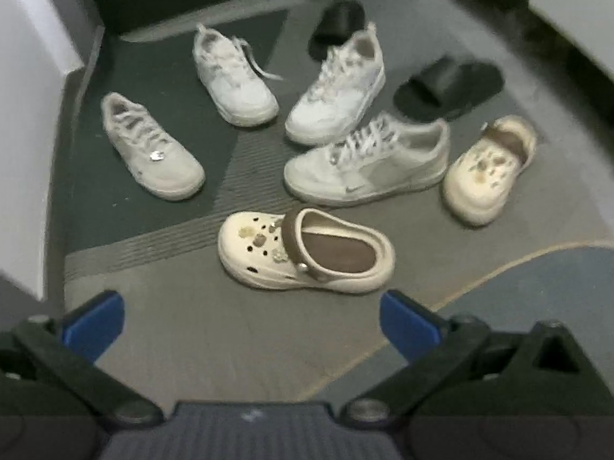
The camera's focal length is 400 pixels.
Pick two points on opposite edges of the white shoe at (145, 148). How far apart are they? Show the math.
Real span ≈ 9.8 cm
Endpoints: (127, 167), (164, 130)
Apparent span = √((164 - 127)² + (167 - 130)²) = 52 px
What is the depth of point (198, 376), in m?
0.513
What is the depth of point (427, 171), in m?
0.581
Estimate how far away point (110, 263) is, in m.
0.643
